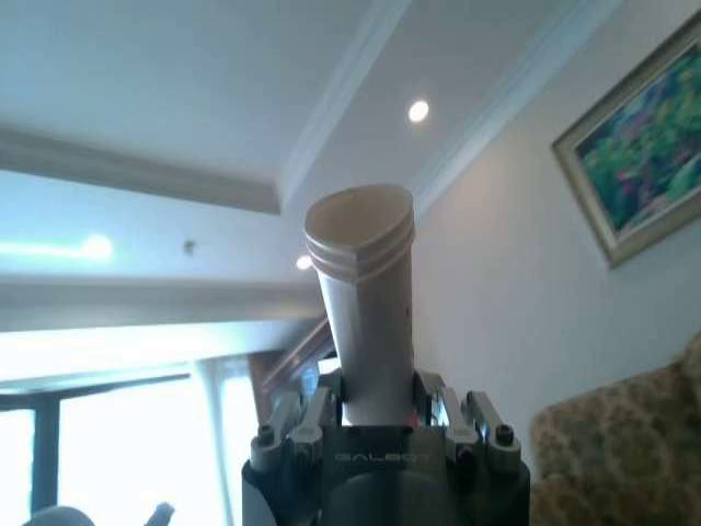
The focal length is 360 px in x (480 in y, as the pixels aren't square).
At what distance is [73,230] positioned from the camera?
2.172 metres

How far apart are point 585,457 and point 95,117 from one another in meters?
2.775

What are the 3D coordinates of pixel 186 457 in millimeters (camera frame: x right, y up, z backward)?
(-1755, -1487, -3722)

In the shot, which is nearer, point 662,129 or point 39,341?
point 662,129

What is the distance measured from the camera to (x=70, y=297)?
2564mm

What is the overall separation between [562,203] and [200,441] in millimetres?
3675

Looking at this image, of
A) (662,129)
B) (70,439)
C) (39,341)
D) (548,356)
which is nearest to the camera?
(662,129)

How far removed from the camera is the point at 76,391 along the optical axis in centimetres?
340.0

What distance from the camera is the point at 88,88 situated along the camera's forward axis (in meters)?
1.703

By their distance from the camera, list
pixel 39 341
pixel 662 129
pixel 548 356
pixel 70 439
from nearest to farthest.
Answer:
pixel 662 129 → pixel 548 356 → pixel 39 341 → pixel 70 439

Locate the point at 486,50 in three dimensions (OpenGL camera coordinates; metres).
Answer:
(0.821, 1.007, -2.194)

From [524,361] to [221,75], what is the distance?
7.228 feet

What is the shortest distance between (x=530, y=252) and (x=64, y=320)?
3207 millimetres

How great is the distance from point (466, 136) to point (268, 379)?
9.080 feet

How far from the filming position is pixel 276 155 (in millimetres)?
2444

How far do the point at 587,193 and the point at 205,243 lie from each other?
255.7cm

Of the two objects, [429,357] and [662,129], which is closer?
[662,129]

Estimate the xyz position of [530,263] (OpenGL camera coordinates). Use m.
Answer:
(1.131, 0.024, -2.275)

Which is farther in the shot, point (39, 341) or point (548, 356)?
point (39, 341)

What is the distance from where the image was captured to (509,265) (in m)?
2.375

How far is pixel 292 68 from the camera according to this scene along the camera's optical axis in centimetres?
199.3

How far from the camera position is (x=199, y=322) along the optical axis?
3.087 meters

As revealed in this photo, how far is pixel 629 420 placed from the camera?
5.323 feet
